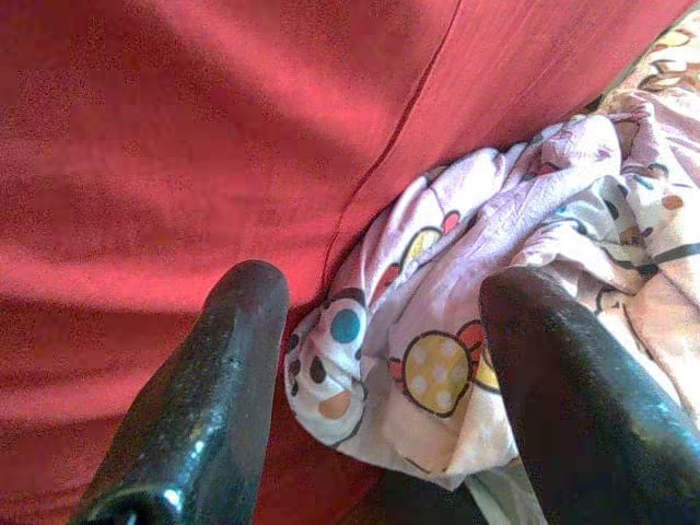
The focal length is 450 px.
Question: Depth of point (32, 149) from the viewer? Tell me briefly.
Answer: From where the picture was taken, point (32, 149) is about 10.6 cm away.

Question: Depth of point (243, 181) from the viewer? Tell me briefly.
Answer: From where the picture was taken, point (243, 181) is about 16.9 cm away.

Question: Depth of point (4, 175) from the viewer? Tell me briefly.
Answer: From where the picture was taken, point (4, 175) is about 10.6 cm away.

